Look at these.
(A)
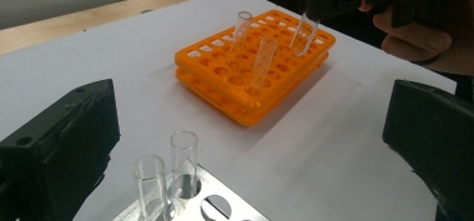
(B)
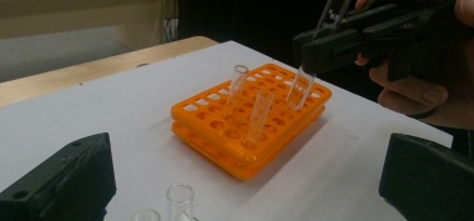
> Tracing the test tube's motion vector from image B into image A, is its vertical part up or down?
up
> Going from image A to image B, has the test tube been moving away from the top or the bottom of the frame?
the top
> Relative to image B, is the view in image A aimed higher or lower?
lower
